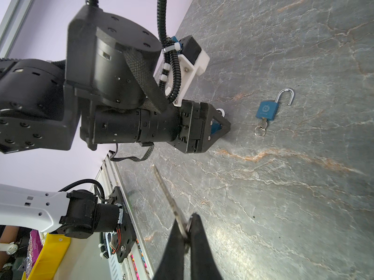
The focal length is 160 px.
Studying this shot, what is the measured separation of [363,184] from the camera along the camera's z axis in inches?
6.02

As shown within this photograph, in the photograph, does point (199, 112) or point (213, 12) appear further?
point (213, 12)

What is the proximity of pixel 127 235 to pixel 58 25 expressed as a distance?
0.594 m

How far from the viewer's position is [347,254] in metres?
0.148

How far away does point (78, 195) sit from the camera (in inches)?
14.19

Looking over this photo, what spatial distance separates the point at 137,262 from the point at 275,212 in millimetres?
307

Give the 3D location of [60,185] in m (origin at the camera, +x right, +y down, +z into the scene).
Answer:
(-0.513, 0.170, 0.640)

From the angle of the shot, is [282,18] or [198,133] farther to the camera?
[282,18]

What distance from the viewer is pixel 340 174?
0.167 metres

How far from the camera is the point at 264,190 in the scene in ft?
0.695

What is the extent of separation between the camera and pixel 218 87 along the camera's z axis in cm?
33.3

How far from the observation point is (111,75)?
12.6cm

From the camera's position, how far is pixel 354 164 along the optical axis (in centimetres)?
16.1

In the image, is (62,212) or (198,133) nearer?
(198,133)

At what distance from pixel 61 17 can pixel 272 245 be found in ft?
2.339

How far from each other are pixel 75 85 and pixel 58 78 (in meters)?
0.040

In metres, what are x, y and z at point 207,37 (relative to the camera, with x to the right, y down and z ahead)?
(0.057, -0.265, 0.424)
